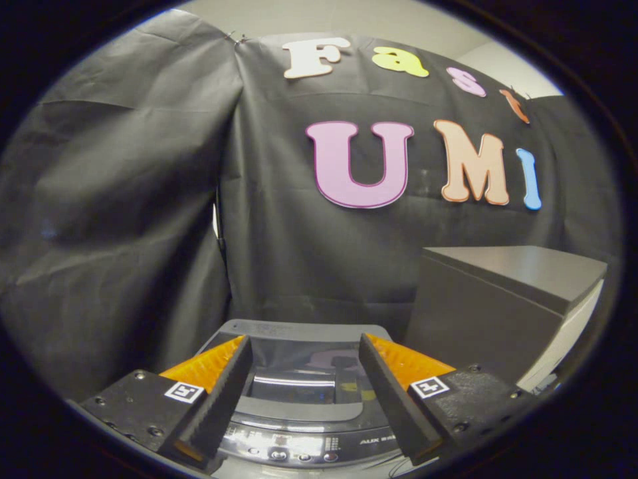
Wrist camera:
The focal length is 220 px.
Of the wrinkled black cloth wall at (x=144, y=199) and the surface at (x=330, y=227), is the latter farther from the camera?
Yes
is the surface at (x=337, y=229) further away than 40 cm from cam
No
